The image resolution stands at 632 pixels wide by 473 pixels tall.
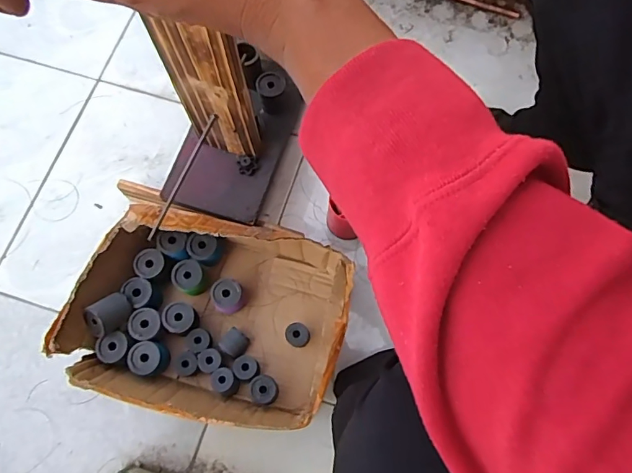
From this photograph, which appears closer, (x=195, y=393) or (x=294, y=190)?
(x=195, y=393)

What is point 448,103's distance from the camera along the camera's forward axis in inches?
7.19

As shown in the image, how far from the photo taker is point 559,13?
49.9 centimetres

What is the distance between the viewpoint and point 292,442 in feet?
2.16

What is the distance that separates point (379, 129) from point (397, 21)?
810 mm

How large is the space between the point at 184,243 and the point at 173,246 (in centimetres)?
1.6

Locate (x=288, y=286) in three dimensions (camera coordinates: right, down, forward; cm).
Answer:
(-4.2, 7.8, 72.2)

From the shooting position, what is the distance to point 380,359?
2.214 ft

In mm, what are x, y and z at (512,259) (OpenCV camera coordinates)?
(69, 8, 165)

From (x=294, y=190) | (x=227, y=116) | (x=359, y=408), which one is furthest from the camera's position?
(x=294, y=190)

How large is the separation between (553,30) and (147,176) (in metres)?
0.62

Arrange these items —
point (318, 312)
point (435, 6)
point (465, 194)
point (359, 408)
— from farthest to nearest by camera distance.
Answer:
point (435, 6), point (318, 312), point (359, 408), point (465, 194)

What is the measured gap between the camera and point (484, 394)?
0.537 feet

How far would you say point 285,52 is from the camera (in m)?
0.21

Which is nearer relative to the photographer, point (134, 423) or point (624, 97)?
point (624, 97)

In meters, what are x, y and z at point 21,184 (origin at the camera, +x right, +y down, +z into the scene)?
(-0.493, -0.088, 0.786)

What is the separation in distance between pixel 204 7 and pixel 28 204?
701 millimetres

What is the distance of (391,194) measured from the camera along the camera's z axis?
7.06 inches

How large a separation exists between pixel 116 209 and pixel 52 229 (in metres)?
0.10

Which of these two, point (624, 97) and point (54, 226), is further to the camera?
point (54, 226)

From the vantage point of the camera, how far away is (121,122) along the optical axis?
32.14 inches

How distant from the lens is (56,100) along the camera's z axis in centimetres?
84.1

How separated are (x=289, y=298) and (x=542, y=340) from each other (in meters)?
0.58
